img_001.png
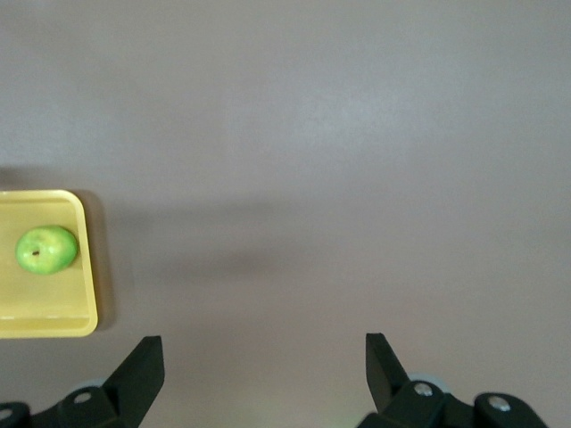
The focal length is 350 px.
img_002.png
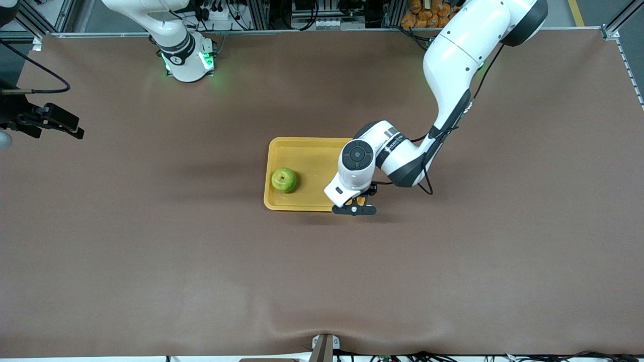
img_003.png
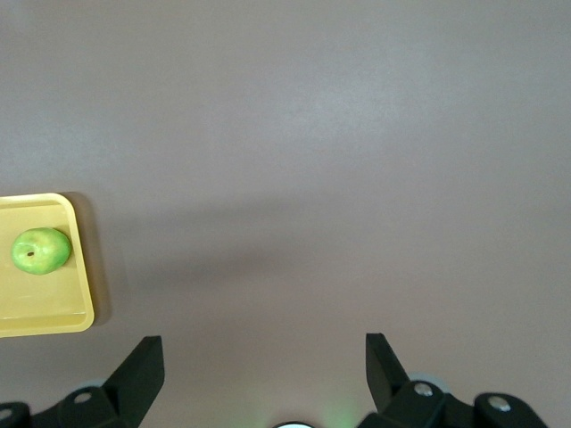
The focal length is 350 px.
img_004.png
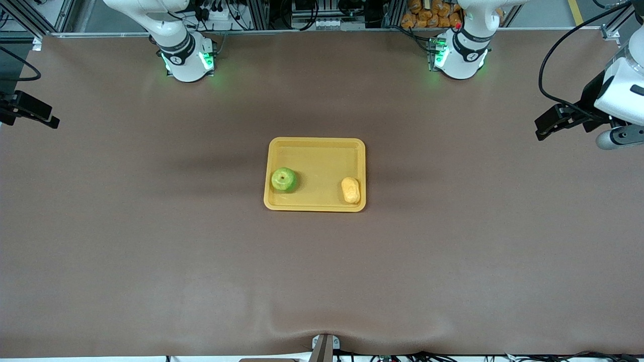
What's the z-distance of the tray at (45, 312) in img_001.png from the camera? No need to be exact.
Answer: approximately 0.63 meters
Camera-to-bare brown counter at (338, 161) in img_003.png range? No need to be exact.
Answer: approximately 0.60 meters
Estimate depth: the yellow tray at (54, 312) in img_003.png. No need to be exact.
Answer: approximately 0.66 meters
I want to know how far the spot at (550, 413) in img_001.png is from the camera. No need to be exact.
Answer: approximately 0.64 meters
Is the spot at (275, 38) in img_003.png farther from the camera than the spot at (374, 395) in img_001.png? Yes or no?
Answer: yes
